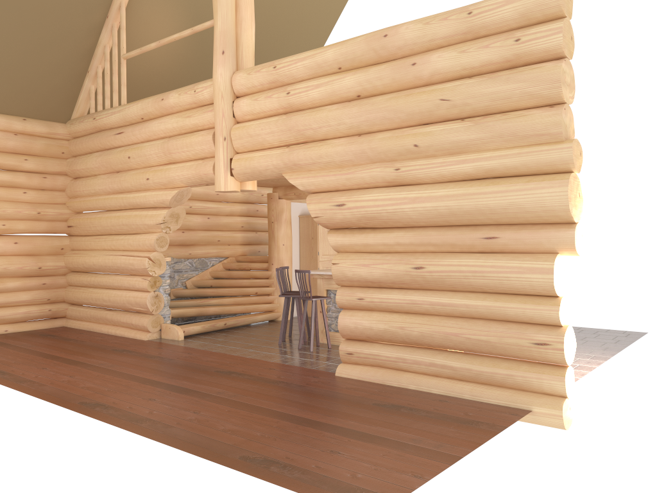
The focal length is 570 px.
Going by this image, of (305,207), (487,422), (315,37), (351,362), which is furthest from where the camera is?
(315,37)

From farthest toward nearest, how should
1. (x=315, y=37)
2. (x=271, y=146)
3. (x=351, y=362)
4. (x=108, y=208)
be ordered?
(x=315, y=37) > (x=108, y=208) > (x=271, y=146) > (x=351, y=362)

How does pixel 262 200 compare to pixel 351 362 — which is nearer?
pixel 351 362

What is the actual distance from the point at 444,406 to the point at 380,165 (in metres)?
3.04

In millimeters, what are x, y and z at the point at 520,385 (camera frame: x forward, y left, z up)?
(6079, -2053, -1484)

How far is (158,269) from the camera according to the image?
10559 mm

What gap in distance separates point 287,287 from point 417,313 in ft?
13.4

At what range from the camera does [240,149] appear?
29.4 ft

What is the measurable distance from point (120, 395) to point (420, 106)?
4.92 m

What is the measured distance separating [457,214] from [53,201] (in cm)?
934

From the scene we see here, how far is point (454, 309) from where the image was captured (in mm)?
6556

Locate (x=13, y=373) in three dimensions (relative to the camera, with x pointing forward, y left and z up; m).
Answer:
(7.84, 4.34, -1.75)

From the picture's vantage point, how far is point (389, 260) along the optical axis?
711 cm

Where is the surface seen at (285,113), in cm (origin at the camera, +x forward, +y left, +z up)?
(849, 65, 198)

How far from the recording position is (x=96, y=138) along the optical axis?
37.9 ft

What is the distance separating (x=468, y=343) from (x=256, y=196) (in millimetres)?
8732

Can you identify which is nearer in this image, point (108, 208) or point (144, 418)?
point (144, 418)

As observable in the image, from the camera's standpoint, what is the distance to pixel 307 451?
190 inches

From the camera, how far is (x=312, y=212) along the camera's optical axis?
7819mm

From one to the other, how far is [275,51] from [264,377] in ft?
32.5

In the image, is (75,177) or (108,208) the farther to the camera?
(75,177)

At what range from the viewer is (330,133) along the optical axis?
7.78m

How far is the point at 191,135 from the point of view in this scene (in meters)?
9.61
